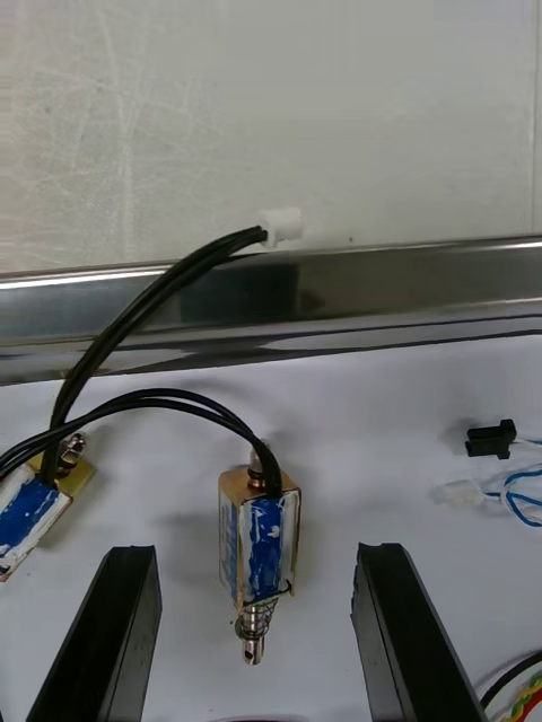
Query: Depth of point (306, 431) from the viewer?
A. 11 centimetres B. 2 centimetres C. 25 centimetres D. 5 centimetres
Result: A. 11 centimetres
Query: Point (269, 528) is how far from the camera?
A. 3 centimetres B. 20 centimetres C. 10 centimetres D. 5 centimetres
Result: C. 10 centimetres
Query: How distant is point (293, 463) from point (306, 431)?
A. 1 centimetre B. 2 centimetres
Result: A. 1 centimetre
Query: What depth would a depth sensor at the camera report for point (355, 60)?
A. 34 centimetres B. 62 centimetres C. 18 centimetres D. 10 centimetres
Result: D. 10 centimetres
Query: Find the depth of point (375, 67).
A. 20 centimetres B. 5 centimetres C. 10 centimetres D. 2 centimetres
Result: C. 10 centimetres
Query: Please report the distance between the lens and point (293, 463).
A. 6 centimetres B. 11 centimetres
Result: B. 11 centimetres
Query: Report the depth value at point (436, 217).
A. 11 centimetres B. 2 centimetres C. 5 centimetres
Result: A. 11 centimetres
